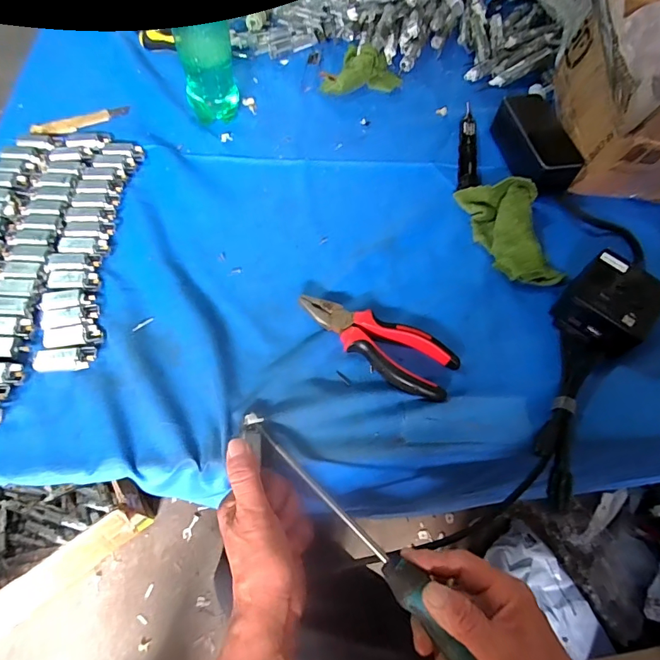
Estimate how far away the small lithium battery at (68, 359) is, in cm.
38.0
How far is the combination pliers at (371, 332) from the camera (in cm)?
40.6
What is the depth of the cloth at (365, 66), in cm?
60.6
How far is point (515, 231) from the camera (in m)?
0.461
